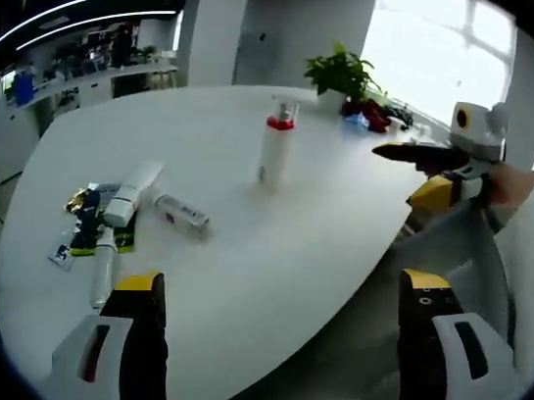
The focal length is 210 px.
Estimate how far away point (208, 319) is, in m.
0.181
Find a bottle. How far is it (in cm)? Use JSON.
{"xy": [280, 124], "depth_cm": 31.2}
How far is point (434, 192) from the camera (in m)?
0.153
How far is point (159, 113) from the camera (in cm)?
61.0
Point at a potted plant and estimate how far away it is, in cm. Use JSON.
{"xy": [339, 75], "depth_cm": 85.2}
